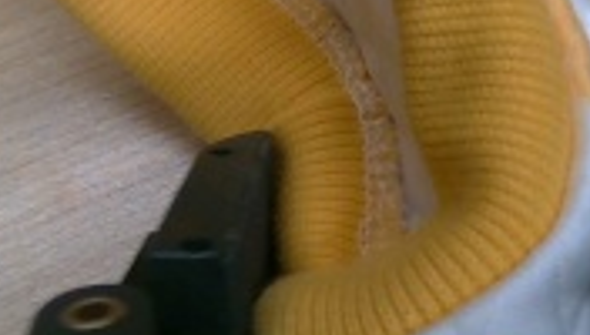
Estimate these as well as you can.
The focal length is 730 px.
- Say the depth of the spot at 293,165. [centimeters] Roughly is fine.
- approx. 9 cm
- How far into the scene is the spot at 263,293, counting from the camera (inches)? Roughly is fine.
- approx. 3 in
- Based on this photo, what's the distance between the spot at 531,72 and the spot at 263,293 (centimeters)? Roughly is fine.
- approx. 4 cm
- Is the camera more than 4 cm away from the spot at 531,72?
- yes
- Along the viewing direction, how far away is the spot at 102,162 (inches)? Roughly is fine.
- approx. 4 in
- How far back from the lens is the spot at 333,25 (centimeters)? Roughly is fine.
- approx. 9 cm
